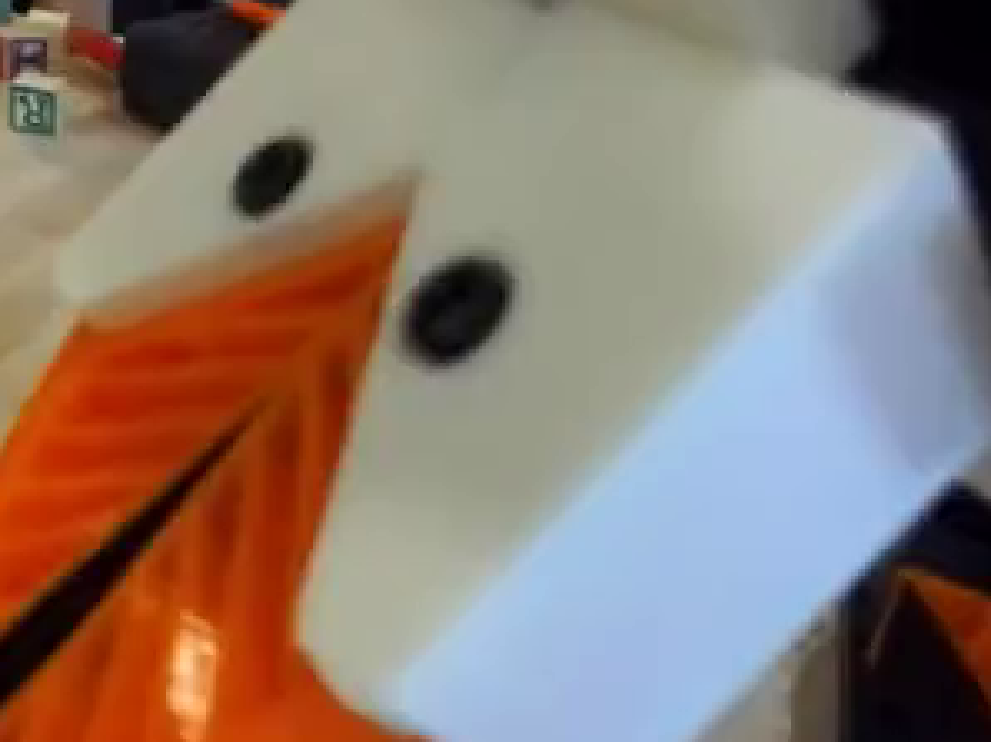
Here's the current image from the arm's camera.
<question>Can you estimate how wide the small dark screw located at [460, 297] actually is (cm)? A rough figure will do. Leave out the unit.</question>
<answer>1</answer>
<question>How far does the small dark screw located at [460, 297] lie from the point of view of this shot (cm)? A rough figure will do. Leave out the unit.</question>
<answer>11</answer>
